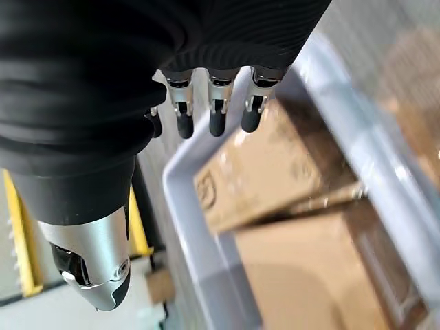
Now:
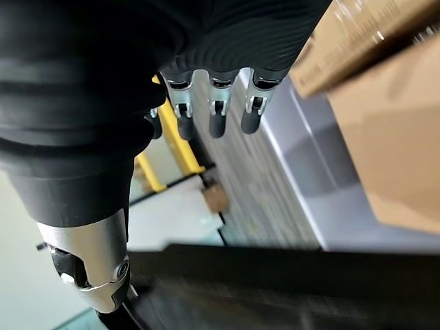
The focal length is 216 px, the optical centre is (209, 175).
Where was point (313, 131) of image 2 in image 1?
[229, 266]
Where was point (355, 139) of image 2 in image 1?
[257, 283]
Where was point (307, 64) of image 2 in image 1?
[213, 213]
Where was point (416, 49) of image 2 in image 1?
[285, 226]
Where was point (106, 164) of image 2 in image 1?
on the gripper
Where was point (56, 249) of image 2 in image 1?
on the gripper
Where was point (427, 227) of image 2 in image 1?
out of view
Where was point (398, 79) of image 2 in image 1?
[277, 244]
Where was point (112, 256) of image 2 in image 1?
on the gripper
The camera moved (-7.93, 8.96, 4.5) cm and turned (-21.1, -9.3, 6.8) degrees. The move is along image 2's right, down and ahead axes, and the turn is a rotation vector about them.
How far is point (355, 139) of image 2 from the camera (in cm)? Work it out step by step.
In image 1: (257, 283)
Lens distortion: small
Without the rotation = (257, 283) rotated by (21.1, 9.3, -6.8) degrees = (296, 191)
Parallax in x = 296 - 355 = -59 px
Pixels from centre = 296 - 209 = 87 px
Depth = (focal length × move right - pixels from centre × move ahead) / parallax = (216 × (-7.93) - 87 × 4.5) / (-59) = (-1712.88 - 391.5) / (-59) = -2104.38 / (-59) = 35.7 cm
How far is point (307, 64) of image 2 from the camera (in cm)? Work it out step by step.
In image 1: (213, 213)
Lens distortion: small
Without the rotation = (213, 213) rotated by (21.1, 9.3, -6.8) degrees = (249, 130)
Parallax in y = 130 - 64 = 66 px
Pixels from centre = 130 - 175 = -45 px
Depth = (focal length × move down - pixels from centre × move ahead) / parallax = (216 × 8.96 - (-45) × 4.5) / 66 = (1935.36 - (-202.5)) / 66 = 2137.86 / 66 = 32.4 cm
